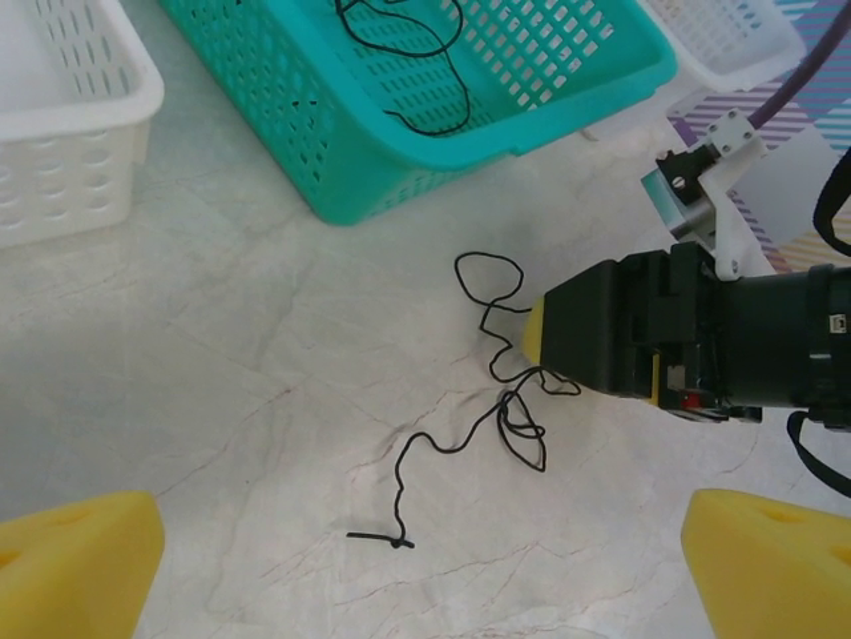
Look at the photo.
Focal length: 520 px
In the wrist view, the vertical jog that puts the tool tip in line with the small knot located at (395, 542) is 11.2 cm down.
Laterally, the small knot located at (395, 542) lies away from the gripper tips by 1.0 cm left.
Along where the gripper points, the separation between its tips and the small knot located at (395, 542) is 9.2 cm.
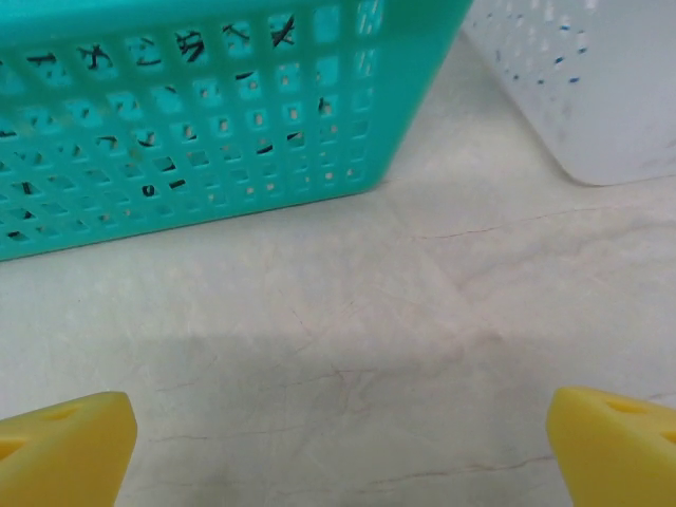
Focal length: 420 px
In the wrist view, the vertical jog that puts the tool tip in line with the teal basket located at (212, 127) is 5.3 cm up.
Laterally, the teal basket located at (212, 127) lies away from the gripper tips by 3.7 cm left.
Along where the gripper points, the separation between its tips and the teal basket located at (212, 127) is 5.7 cm.
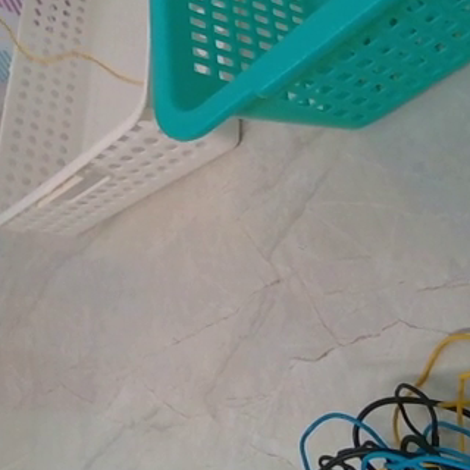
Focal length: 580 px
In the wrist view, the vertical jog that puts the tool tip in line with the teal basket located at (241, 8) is 3.5 cm up.
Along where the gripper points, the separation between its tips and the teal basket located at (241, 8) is 26.7 cm.
